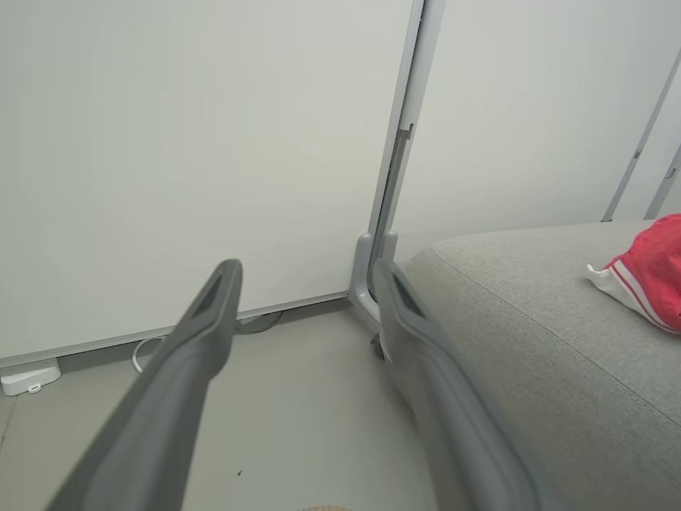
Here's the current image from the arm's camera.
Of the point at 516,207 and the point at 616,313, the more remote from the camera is the point at 516,207.
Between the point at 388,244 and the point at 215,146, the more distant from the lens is the point at 388,244.
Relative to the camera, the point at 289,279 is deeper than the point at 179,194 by 0.208m.
